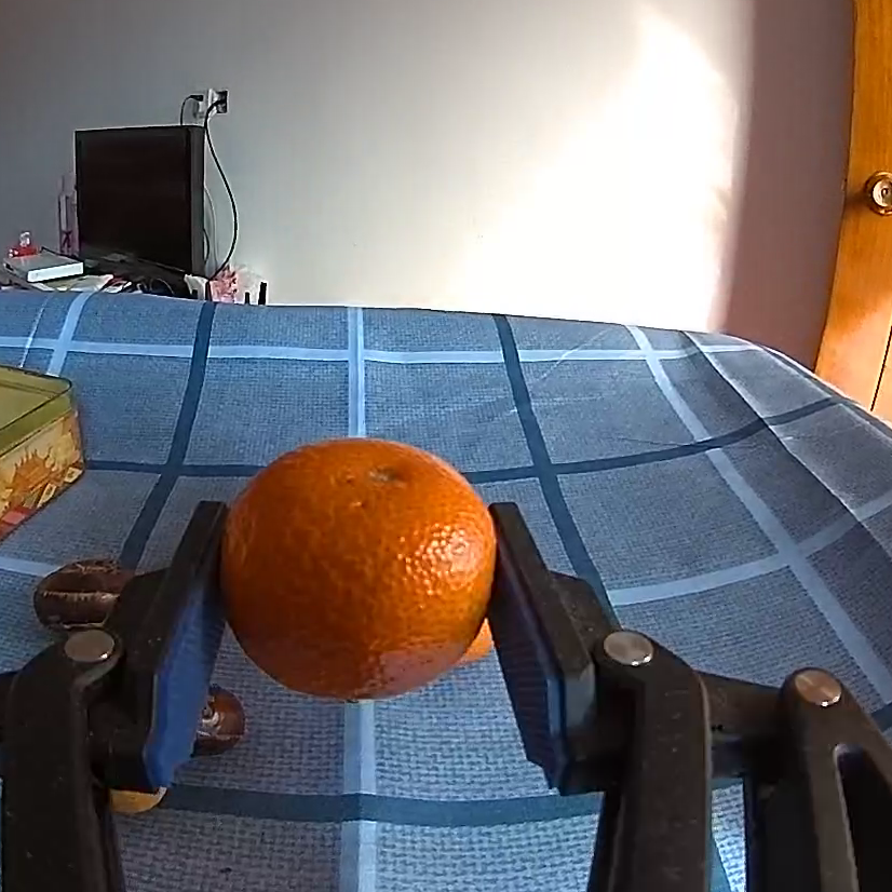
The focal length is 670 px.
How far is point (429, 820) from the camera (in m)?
0.158
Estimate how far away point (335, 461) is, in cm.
10.5
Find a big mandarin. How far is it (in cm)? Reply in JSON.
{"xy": [359, 551], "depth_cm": 9.2}
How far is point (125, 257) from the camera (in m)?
2.126
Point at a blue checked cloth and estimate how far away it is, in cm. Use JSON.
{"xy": [359, 853], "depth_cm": 14.6}
